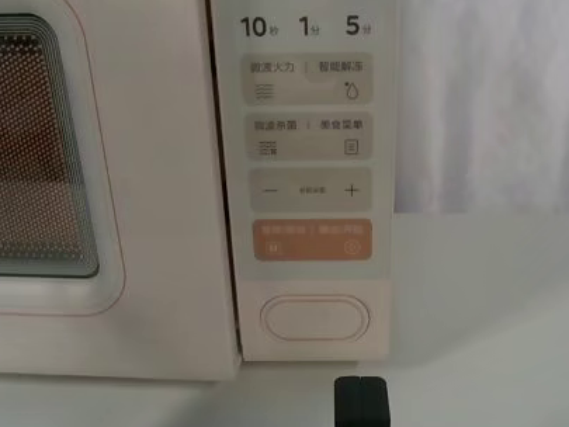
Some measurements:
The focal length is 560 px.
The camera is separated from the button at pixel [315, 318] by 290 mm.
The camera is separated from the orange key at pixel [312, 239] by 272 mm.
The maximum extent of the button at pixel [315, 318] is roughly 57 mm.
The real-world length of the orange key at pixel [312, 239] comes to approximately 58 mm.
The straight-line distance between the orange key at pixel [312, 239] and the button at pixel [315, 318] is 46 mm.
